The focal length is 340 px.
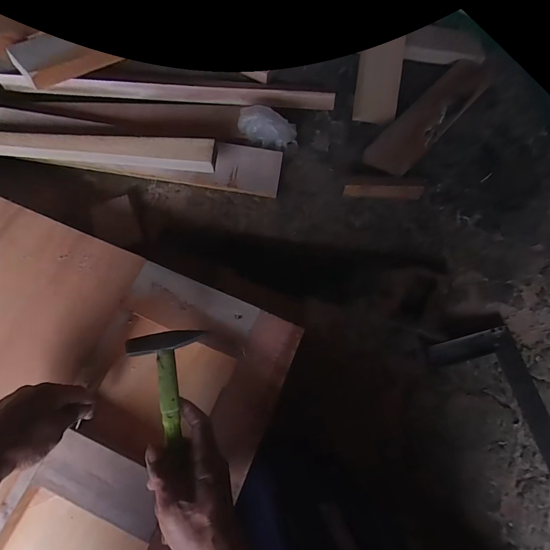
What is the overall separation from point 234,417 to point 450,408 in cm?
34.8

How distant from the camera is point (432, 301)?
0.566 metres

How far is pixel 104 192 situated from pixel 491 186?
755 mm

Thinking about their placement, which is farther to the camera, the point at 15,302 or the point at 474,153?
the point at 474,153

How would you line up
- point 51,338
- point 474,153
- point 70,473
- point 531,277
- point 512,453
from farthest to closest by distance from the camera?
point 474,153, point 531,277, point 512,453, point 51,338, point 70,473

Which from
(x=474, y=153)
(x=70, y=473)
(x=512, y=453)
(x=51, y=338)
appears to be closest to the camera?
(x=70, y=473)

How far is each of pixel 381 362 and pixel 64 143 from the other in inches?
24.37

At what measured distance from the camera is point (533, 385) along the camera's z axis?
0.553 m

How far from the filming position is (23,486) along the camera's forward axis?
16.07 inches

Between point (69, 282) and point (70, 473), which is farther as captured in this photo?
point (69, 282)

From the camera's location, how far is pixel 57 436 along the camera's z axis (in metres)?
0.360

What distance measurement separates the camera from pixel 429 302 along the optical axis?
0.567m

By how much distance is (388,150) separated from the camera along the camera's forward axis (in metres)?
0.644

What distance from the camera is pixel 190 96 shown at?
66.2 cm

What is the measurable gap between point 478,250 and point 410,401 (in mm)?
304

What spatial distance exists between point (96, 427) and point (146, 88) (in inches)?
23.62

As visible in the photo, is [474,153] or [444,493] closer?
[444,493]

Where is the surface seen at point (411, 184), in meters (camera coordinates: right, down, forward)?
(0.250, -0.166, 0.619)

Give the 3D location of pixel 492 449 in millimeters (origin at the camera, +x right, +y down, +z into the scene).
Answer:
(334, 268, 518)

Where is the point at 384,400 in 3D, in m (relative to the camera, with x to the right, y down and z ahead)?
(0.170, 0.196, 0.525)

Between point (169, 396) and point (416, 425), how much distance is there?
38.7 cm

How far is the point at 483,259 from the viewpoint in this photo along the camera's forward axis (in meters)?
0.621

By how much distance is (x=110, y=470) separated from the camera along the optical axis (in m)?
0.413
